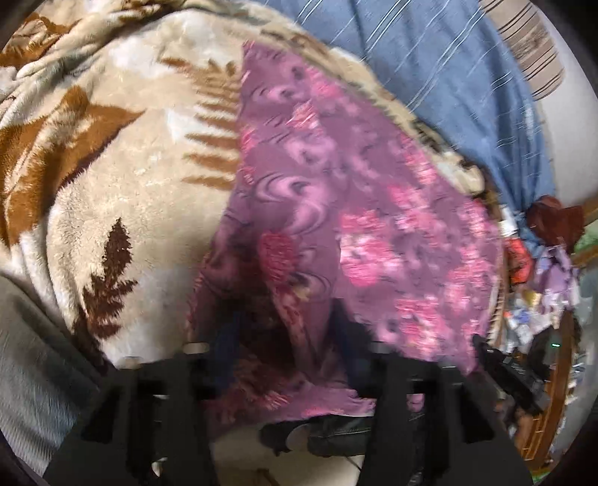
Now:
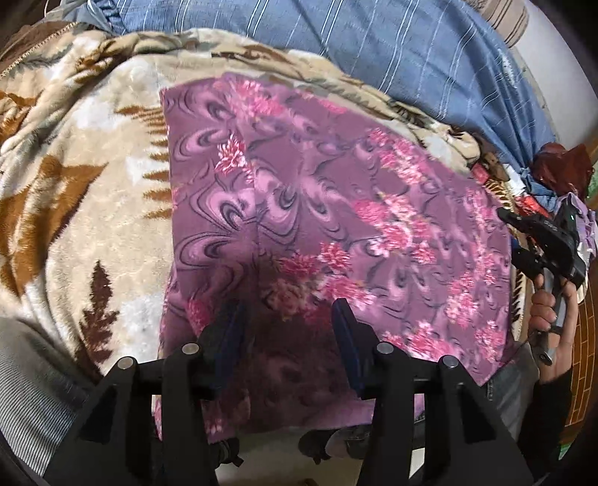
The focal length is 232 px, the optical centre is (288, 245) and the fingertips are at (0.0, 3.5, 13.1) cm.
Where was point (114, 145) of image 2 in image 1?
[153, 94]
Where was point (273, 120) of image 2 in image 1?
[333, 102]
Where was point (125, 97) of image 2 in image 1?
[171, 48]
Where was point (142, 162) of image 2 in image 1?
[186, 120]
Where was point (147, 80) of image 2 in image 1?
[199, 37]
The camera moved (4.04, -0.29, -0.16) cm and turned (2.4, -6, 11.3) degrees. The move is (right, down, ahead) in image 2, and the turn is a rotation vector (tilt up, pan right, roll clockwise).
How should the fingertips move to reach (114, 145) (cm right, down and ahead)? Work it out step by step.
In image 1: (153, 94)
Lens distortion: too large to triangulate
Estimated depth ≈ 14.0 cm
Right of the camera ≈ -14.7 cm
Down from the camera ≈ -8.4 cm
Offset = (right, down, depth) − fingertips = (-14.7, -8.4, 14.0) − (0.0, 3.5, 13.1) = (-14.7, -11.9, 0.9) cm
Would the fingertips close on that exact spot? no
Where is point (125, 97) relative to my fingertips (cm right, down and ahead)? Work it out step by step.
In image 1: (171, 48)
Lens distortion: too large to triangulate
Estimated depth ≈ 15.1 cm
Right of the camera ≈ -16.3 cm
Down from the camera ≈ -14.7 cm
Offset = (right, down, depth) − fingertips = (-16.3, -14.7, 15.1) − (0.0, 3.5, 13.1) = (-16.3, -18.2, 2.0) cm
Would the fingertips close on that exact spot? no
